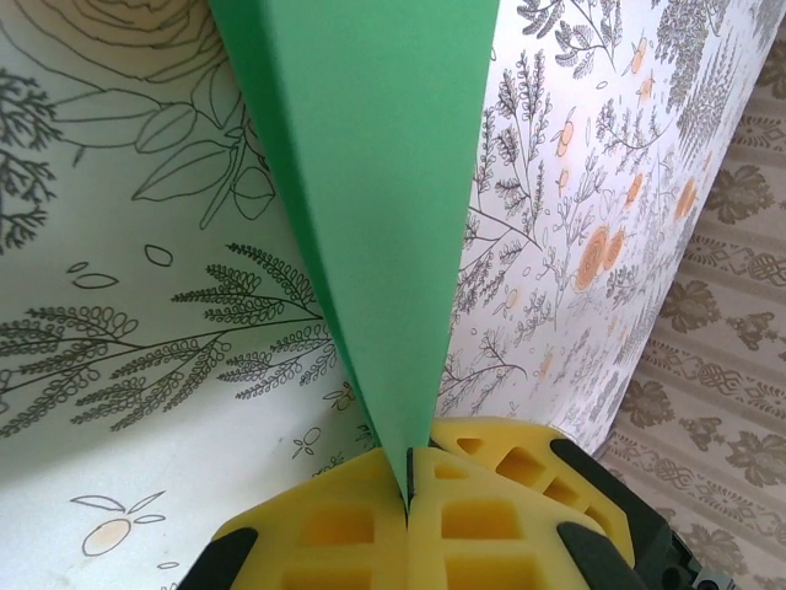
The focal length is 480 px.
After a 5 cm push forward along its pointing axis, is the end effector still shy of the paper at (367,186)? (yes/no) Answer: No
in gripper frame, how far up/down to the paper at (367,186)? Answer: Up: 4.8 cm
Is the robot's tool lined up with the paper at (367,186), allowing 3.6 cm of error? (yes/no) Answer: No
